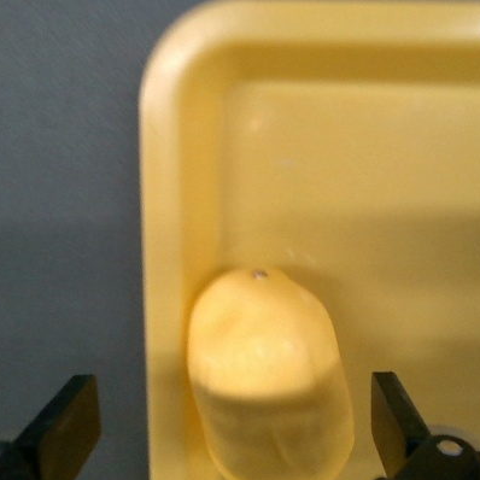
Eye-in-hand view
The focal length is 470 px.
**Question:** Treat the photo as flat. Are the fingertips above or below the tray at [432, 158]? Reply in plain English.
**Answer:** The fingertips appear below the tray at [432, 158] in the photo.

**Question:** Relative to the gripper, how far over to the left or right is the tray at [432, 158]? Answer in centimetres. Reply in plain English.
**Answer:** The sideways correction needed to align the end effector with the tray at [432, 158] is 7.9 centimetres to the right.

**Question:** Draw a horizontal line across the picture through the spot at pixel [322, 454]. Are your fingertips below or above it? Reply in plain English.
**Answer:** In the picture, the fingertips are above the spot at pixel [322, 454].

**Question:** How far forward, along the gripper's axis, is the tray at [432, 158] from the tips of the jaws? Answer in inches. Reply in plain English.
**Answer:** Depth-wise, along the approach, the tray at [432, 158] lies in front of the fingers by 1.4 inches.

